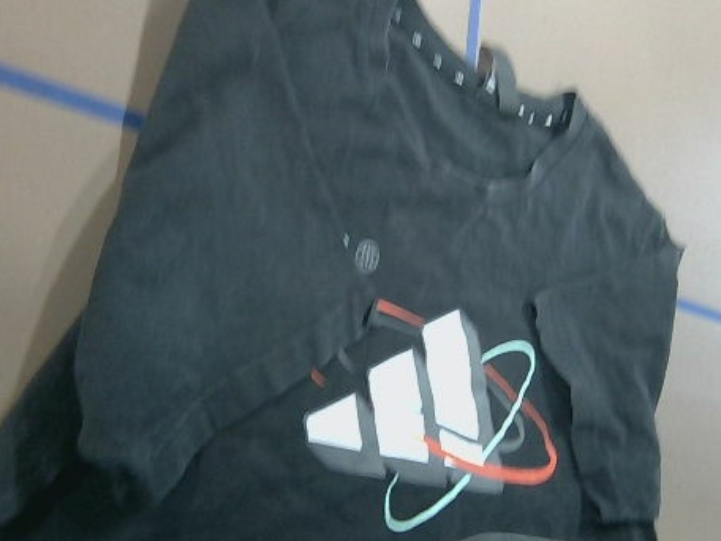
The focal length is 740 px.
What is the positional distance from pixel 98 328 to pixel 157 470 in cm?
7.8

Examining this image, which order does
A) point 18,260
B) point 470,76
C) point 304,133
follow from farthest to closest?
point 470,76 > point 304,133 > point 18,260

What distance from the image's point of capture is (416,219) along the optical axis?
0.48 meters

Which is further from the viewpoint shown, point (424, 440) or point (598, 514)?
point (598, 514)

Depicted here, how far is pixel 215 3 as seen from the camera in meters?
0.40

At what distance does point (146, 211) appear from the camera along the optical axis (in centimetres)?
37.3

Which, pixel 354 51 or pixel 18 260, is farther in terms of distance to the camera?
pixel 354 51

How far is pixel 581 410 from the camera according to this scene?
55.5 cm

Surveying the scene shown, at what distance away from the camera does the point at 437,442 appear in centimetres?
47.0

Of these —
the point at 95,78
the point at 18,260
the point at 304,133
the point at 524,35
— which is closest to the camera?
the point at 18,260

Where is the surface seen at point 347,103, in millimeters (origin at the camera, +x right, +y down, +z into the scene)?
(-8, -103, 460)

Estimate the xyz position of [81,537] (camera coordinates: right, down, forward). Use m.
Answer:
(-0.130, 0.125, 0.345)

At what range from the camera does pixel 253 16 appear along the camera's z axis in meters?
0.41

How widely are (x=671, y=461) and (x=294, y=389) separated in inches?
15.28

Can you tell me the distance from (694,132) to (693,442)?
29.2cm

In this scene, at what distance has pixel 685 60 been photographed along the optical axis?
27.39 inches

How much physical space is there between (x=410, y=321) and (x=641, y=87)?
34.3cm

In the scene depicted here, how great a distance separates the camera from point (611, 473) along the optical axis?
0.57 meters

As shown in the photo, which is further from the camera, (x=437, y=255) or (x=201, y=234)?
(x=437, y=255)

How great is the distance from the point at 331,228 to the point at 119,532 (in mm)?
200

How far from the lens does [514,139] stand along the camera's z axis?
54.7 centimetres

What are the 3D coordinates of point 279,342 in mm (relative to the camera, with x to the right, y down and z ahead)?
(-45, 40, 410)

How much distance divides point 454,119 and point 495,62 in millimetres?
64
